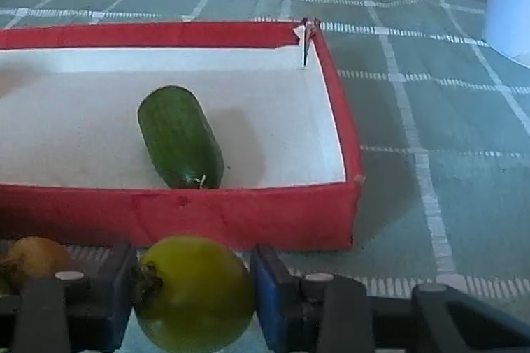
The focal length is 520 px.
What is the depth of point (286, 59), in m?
0.360
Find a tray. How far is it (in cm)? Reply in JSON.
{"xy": [69, 205], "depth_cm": 20.4}
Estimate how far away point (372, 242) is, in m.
0.214
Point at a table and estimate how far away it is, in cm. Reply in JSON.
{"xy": [524, 215], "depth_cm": 22.0}
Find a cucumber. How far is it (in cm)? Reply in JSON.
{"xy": [181, 137], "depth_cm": 24.1}
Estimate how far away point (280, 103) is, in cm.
32.0
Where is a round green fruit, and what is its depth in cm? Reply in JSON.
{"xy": [195, 296], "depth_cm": 11.7}
